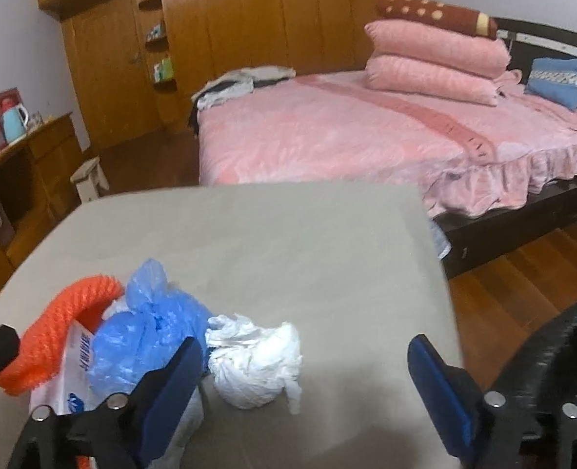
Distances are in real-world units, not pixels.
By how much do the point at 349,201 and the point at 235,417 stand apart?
0.268 metres

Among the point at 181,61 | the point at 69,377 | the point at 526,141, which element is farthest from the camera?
the point at 181,61

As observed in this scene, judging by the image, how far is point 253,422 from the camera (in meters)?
0.158

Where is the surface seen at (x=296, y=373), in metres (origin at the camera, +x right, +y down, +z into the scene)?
(0.004, 0.084, 0.168)

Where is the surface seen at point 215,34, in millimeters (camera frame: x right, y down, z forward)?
(-759, -2036, 2494)

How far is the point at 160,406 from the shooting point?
0.236ft

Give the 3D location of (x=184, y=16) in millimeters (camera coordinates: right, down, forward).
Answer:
(-1059, -2185, 2277)

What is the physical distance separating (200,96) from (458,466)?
1.784 m

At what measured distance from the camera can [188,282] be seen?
272 millimetres

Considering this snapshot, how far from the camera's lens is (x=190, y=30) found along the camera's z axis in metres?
2.386

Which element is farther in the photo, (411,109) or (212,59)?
(212,59)

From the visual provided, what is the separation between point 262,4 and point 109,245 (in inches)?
124.93

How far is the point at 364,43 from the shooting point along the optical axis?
2.936 m

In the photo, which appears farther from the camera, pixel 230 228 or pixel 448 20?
pixel 448 20

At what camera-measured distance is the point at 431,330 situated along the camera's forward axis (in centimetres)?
19.8

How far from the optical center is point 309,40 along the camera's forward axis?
279.4 centimetres

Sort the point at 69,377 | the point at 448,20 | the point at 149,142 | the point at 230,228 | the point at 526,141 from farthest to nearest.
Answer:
the point at 149,142 > the point at 448,20 > the point at 526,141 > the point at 230,228 > the point at 69,377

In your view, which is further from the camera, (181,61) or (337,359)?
(181,61)

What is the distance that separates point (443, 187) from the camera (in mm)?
675

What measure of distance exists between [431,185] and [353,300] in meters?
0.549

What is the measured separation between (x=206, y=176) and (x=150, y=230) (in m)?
0.339

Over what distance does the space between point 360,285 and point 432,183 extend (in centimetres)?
53.2

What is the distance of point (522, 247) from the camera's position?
36.71 inches
